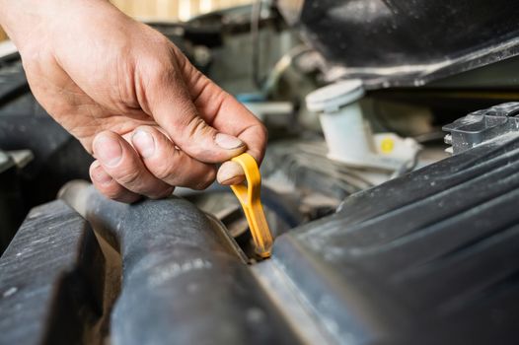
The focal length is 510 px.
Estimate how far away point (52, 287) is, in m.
0.237
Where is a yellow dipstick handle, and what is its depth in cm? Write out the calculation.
Position in the image: (254, 204)
Edge pixels: (243, 154), (264, 256)
Size in pixels = sqrt((264 - 243)^2 + (256 - 154)^2) = 104 px
Actual size: about 6.4 cm
Depth = focal length * actual size / size in pixels = 510 * 6.4 / 104 = 31.4 cm
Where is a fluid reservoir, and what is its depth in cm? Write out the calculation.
Position in the image: (356, 129)
Edge pixels: (314, 91), (400, 168)
Size in pixels = sqrt((400 - 314)^2 + (168 - 91)^2) = 115 px
Actual size: about 10.5 cm
Depth = focal length * actual size / size in pixels = 510 * 10.5 / 115 = 46.6 cm
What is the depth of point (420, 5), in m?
0.369
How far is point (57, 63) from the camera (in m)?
0.351
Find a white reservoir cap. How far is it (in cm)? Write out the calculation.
Position in the image: (334, 96)
Edge pixels: (306, 104), (362, 87)
Size in pixels = sqrt((362 - 306)^2 + (104 - 87)^2) = 59 px
Actual size: about 5.2 cm
Depth = focal length * actual size / size in pixels = 510 * 5.2 / 59 = 44.9 cm
